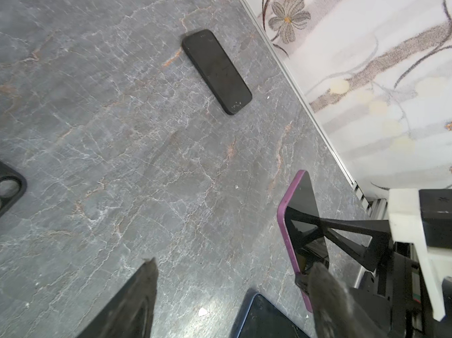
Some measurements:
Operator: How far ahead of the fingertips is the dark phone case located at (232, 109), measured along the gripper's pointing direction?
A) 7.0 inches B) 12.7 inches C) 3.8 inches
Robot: B
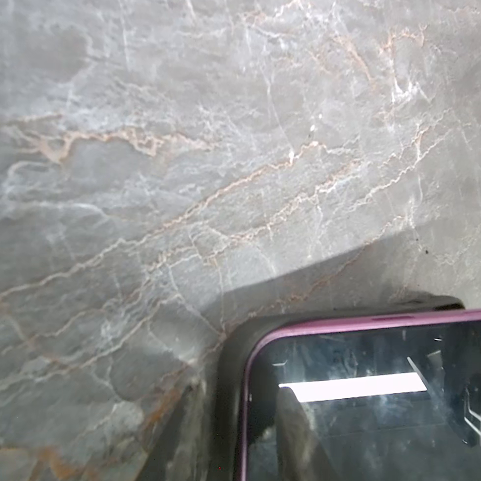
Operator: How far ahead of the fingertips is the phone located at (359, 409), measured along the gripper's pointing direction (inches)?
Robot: 0.3 inches
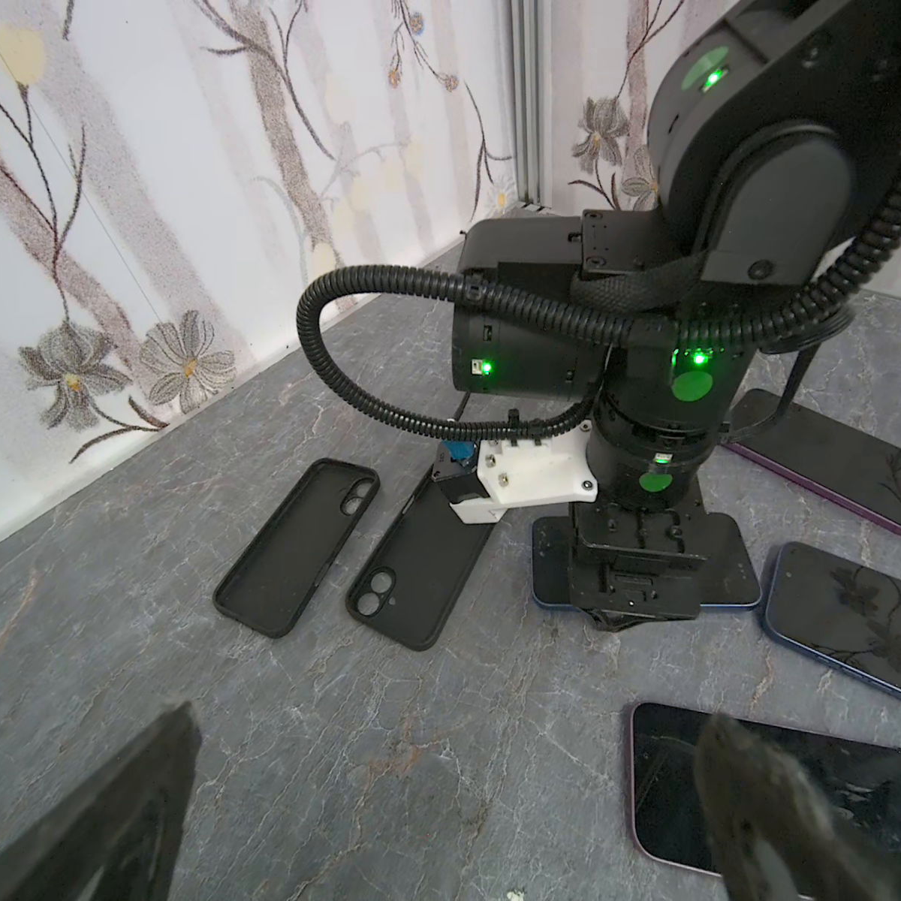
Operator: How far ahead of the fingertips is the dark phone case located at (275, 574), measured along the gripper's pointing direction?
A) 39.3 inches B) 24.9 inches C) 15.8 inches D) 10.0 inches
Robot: D
